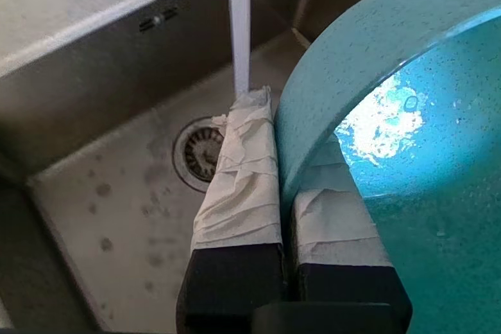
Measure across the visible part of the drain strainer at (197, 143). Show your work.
Physical size ≈ 10.5 cm
Edge pixels: (187, 184), (204, 117)
Size in pixels = sqrt((204 - 187)^2 + (184 - 117)^2) = 69 px
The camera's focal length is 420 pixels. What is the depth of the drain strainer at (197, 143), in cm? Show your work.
Depth = focal length * physical size / size in pixels = 420 * 10.5 / 69 = 63.9 cm
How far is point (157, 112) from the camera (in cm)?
62.2
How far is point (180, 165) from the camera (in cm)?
59.2
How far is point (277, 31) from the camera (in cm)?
67.6
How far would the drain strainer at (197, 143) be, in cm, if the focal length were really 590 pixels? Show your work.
Depth = focal length * physical size / size in pixels = 590 * 10.5 / 69 = 89.8 cm
